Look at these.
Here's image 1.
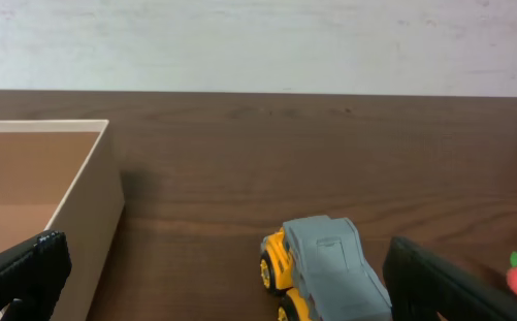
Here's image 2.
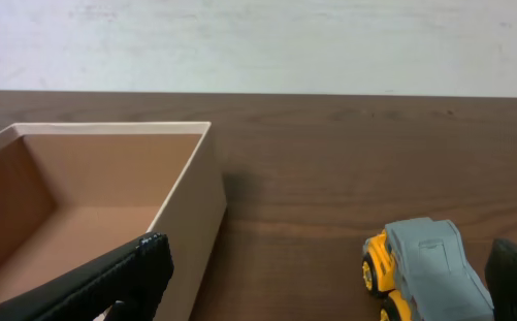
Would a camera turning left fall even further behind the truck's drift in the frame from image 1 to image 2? yes
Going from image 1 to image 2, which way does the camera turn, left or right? left
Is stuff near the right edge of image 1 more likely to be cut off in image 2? yes
